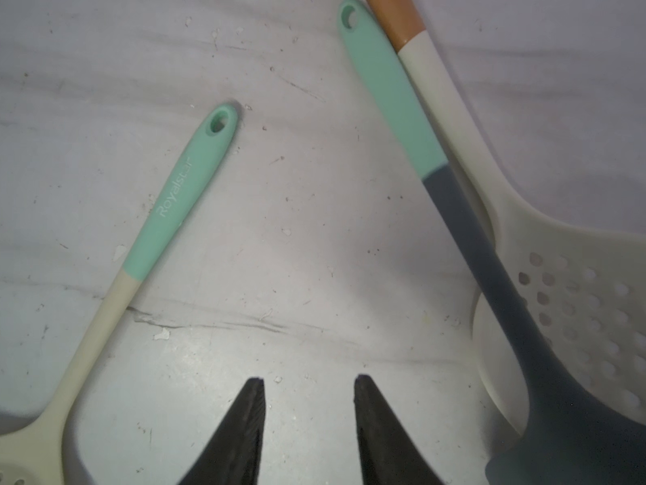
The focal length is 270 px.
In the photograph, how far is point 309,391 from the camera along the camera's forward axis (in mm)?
168

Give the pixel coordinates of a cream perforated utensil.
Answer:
(594, 293)

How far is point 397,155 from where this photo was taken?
0.167m

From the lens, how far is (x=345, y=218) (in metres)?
0.167

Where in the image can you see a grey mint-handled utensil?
(490, 260)

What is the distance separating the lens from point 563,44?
0.556 ft

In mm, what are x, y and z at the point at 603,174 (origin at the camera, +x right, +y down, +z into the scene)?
(165, -38, 171)

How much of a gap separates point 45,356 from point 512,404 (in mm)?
287

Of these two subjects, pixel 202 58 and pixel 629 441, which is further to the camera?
pixel 202 58

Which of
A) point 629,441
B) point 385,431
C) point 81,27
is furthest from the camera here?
point 81,27

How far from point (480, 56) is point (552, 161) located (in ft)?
0.239

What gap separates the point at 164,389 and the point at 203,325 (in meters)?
0.045

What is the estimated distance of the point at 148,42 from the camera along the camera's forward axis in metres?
0.162

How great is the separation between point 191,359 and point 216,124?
13.6 cm

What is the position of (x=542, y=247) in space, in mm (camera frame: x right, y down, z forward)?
(124, 2, 163)

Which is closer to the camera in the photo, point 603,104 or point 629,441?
point 629,441

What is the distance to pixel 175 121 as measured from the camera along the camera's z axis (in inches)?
6.44

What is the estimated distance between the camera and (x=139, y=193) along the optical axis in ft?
0.536

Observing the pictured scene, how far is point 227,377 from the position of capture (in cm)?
16.6
